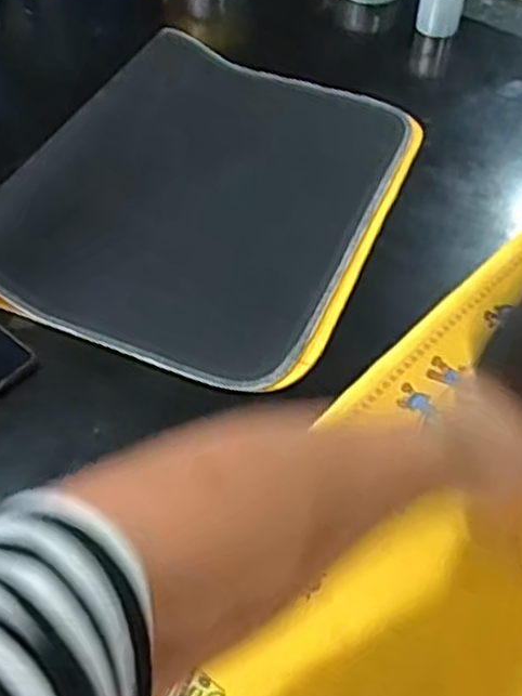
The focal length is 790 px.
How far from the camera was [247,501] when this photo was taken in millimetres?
335

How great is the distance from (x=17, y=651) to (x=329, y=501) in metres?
0.16

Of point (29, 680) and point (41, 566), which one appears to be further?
point (41, 566)

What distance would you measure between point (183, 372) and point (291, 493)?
389mm

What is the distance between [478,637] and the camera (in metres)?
0.55

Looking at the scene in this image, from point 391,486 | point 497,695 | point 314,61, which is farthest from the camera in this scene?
point 314,61

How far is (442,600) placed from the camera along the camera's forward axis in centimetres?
56.2

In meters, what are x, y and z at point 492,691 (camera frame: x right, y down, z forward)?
(0.146, 0.217, 0.527)

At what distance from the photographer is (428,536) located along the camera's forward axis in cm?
58.9

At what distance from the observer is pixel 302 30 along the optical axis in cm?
132.3

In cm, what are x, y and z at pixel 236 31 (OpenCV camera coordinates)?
(-4.1, -53.3, 130.4)

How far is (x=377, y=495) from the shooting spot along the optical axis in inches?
15.07

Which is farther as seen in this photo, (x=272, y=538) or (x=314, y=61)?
(x=314, y=61)

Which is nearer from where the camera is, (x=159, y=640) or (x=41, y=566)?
(x=41, y=566)

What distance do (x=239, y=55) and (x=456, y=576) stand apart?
3.319 ft

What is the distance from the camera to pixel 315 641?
0.54 meters

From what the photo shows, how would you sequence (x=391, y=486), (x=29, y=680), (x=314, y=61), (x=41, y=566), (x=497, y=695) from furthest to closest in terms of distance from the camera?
(x=314, y=61) → (x=497, y=695) → (x=391, y=486) → (x=41, y=566) → (x=29, y=680)

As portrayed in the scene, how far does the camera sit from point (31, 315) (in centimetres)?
76.2

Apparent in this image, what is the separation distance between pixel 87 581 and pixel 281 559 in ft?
0.33

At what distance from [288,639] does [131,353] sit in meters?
0.30

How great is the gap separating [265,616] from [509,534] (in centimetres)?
29.5

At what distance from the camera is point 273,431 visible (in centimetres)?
36.0

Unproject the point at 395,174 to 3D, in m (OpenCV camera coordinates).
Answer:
(0.158, -0.204, 0.930)
